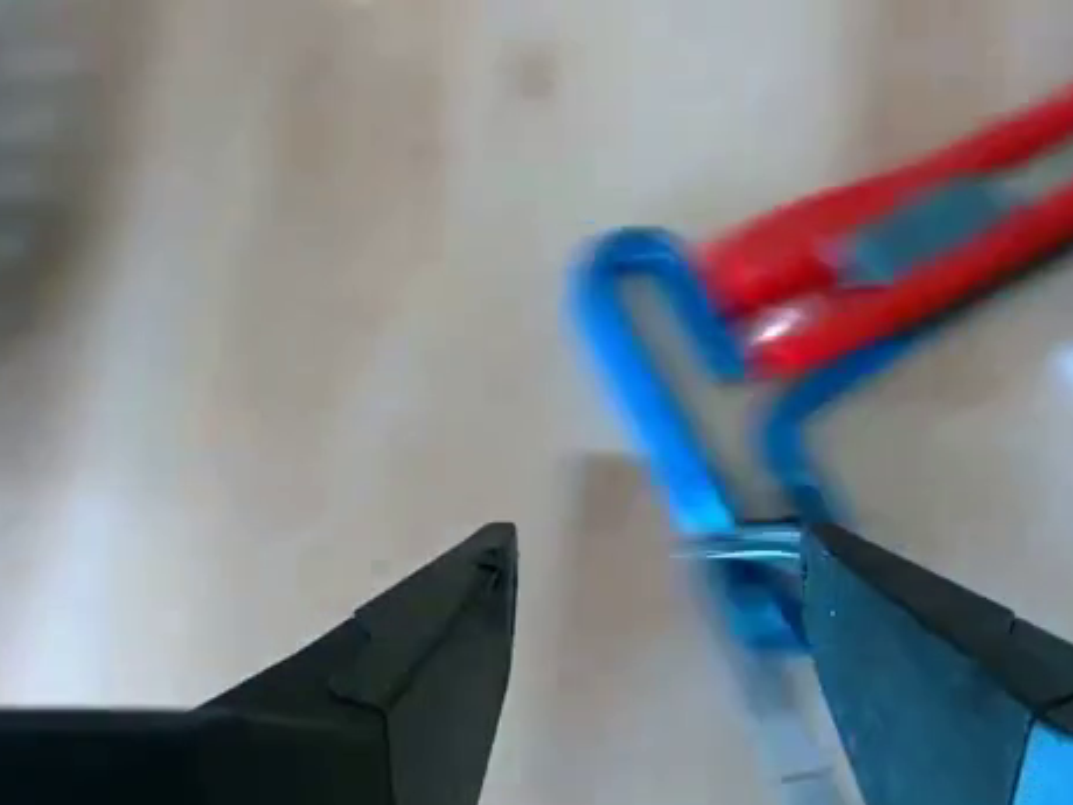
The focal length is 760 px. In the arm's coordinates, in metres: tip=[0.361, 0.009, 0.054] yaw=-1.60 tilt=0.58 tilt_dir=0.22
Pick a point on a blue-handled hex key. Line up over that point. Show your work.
Blue-handled hex key: at (670, 444)
Where the gripper would land: (691, 570)
Gap right in the image ≈ -0.004 m
Gap up in the image ≈ 0.028 m
Image right, in the arm's axes = (cos(yaw), sin(yaw)) = (cos(-1.60), sin(-1.60)) = (-0.029, -1.000)
Image up, in the arm's axes = (-sin(yaw), cos(yaw)) = (1.000, -0.029)
Move = gap right × image right + gap up × image up = -0.004 × (-0.029, -1.000) + 0.028 × (1.000, -0.029) = (0.028, 0.003) m
New position = tip + move = (0.361, 0.009) + (0.028, 0.003) = (0.389, 0.012) m
Length of the move = √(0.028² + 0.003²) = 0.028 m
Already lined up (within 0.02 m)? 0.028 ≥ 0.02, so no
